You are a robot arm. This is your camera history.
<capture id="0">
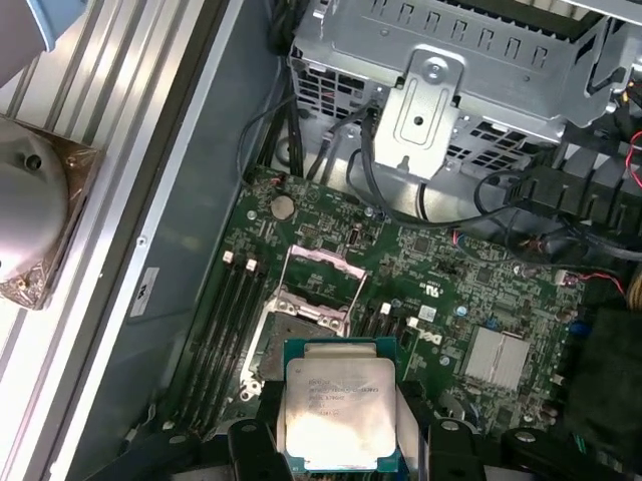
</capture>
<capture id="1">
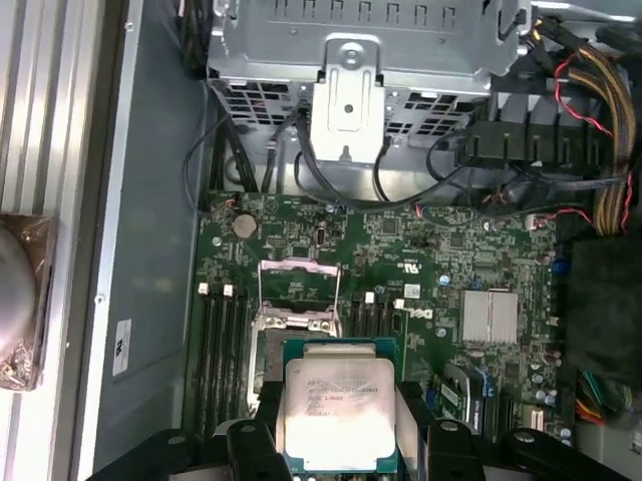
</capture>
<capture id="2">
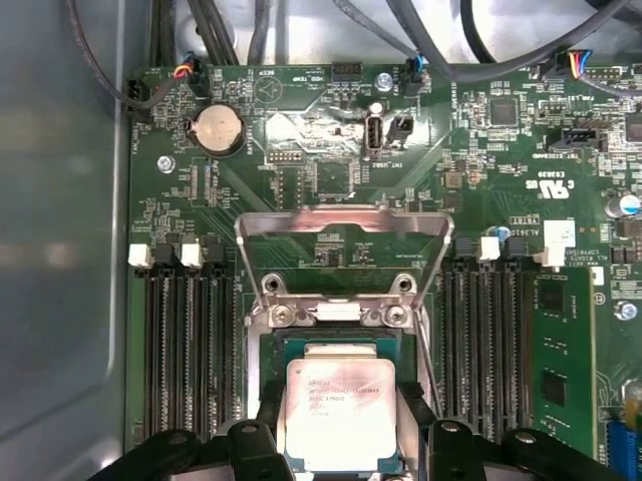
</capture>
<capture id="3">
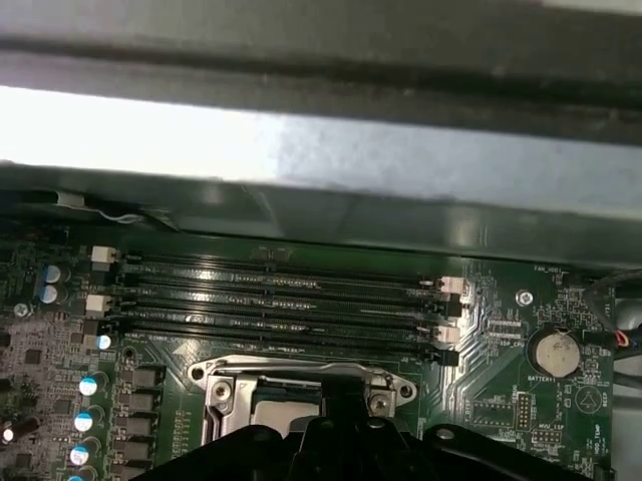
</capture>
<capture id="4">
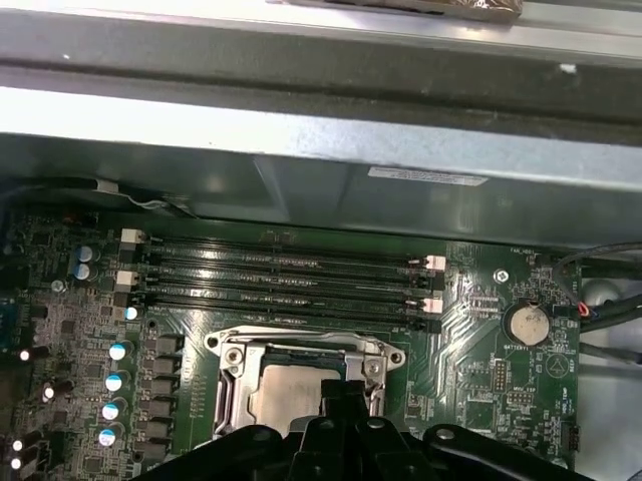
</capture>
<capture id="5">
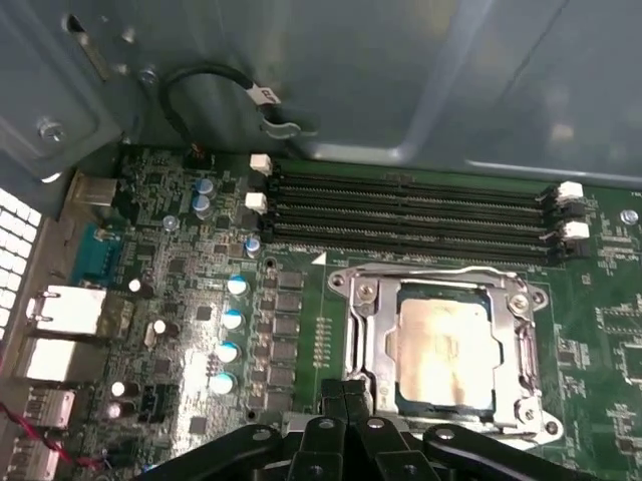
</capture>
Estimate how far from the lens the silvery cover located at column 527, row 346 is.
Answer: 0.172 m, roughly.
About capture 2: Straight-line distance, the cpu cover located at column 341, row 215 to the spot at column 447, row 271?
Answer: roughly 0.050 m
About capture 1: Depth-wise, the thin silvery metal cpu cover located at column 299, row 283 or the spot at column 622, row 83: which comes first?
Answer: The spot at column 622, row 83 is closer.
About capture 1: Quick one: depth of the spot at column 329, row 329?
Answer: The spot at column 329, row 329 sits about 0.329 m away.
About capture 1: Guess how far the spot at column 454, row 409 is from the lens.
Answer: Estimated at 0.273 m.
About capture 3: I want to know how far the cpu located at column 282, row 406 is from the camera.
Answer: Maybe 0.170 m.
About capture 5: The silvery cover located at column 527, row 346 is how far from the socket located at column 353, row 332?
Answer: Approximately 0.076 m.
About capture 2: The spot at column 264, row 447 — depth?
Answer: 0.100 m, roughly.
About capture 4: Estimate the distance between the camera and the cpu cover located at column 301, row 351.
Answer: Its depth is about 0.199 m.
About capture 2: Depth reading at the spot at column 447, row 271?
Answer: 0.166 m from the camera.
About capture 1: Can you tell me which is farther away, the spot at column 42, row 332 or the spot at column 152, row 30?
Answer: The spot at column 42, row 332 is farther.
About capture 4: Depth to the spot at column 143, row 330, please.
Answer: Roughly 0.202 m from the viewpoint.
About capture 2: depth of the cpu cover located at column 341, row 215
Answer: The camera is 0.169 m from the cpu cover located at column 341, row 215.
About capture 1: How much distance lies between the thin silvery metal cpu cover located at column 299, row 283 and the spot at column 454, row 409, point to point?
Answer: Straight line: 0.151 m.
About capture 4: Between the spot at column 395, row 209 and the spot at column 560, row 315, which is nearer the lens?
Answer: The spot at column 395, row 209.
